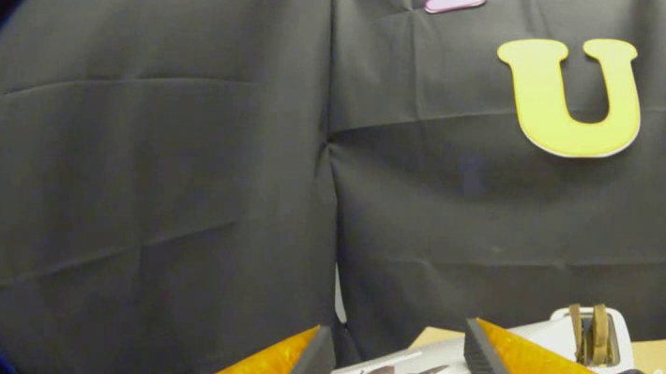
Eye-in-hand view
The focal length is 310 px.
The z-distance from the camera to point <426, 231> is 550 millimetres.
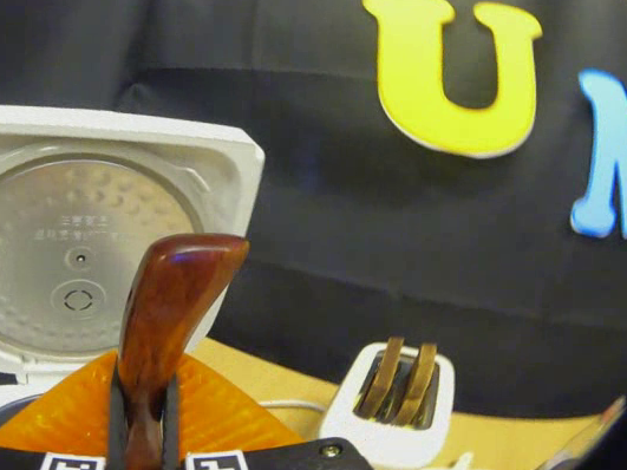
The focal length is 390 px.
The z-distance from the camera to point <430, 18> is 559 millimetres.
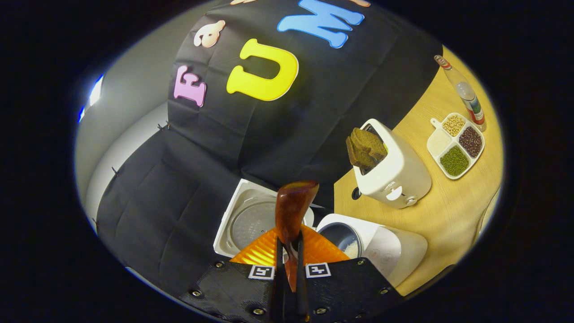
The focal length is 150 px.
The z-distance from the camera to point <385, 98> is 428 millimetres.
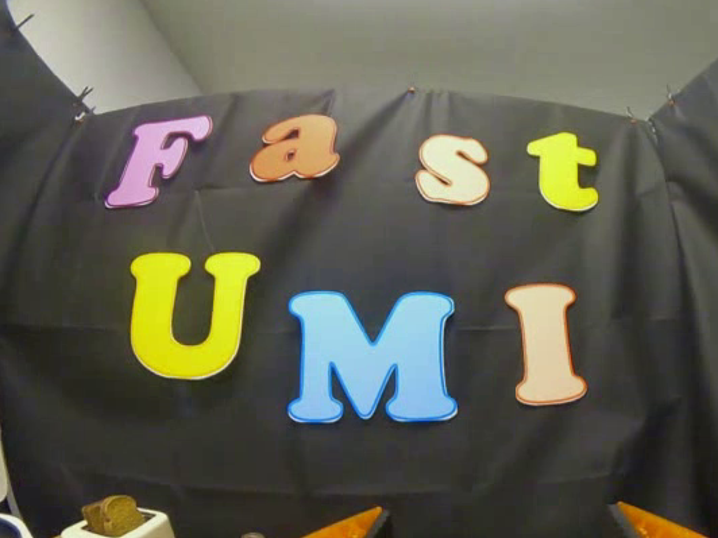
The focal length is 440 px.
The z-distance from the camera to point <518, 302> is 896 millimetres.
